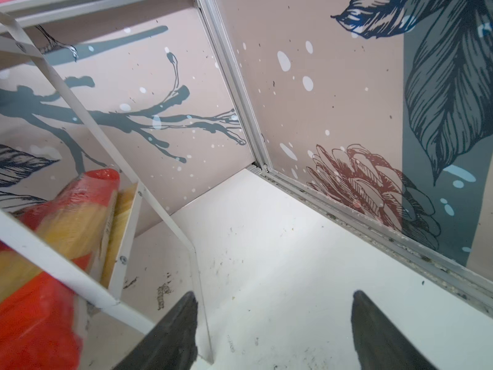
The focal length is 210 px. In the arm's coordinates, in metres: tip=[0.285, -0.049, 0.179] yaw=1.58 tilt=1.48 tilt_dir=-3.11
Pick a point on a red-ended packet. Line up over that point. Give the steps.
Red-ended packet: at (60, 217)
Spot straight below the gripper: below the picture
Error right in the picture ≈ -0.207 m
Error up in the picture ≈ 0.100 m
Picture right, in the arm's axes = (cos(yaw), sin(yaw)) = (cos(1.58), sin(1.58)) = (-0.009, 1.000)
Picture up, in the arm's axes = (-sin(yaw), cos(yaw)) = (-1.000, -0.009)
Move = error right × picture right + error up × picture up = -0.207 × (-0.009, 1.000) + 0.100 × (-1.000, -0.009) = (-0.098, -0.208) m
Goal = tip + move = (0.285, -0.049) + (-0.098, -0.208) = (0.187, -0.257) m
Length of the move = √((-0.098)² + (-0.208)²) = 0.230 m
Lined up before moving (within 0.02 m)? 0.230 ≥ 0.02, so no
